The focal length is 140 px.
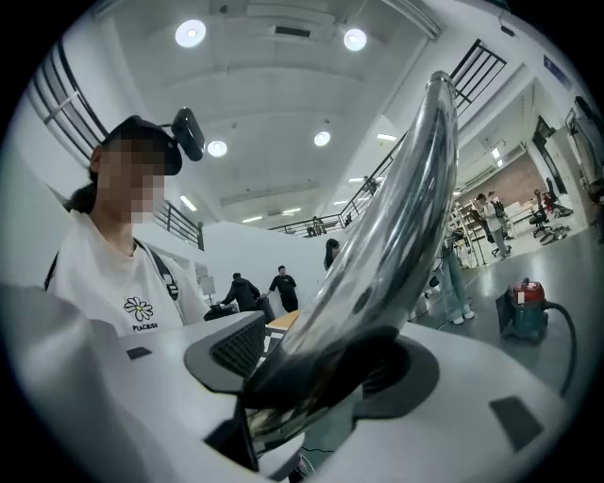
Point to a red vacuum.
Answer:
(521, 307)

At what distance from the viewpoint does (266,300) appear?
137.63 inches
